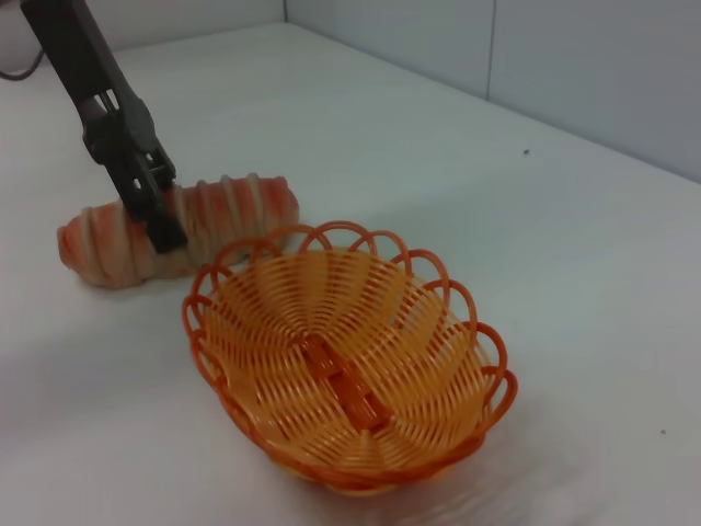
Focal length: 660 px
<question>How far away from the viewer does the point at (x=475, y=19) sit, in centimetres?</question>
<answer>63.8 cm</answer>
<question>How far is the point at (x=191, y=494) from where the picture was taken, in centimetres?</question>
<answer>27.7 cm</answer>
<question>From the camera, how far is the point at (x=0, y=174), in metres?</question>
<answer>0.553 m</answer>
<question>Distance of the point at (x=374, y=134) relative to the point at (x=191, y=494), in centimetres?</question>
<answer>39.3 cm</answer>
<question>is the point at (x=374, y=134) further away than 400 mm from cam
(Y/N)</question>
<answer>Y</answer>
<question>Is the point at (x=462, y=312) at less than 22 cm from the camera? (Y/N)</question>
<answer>N</answer>
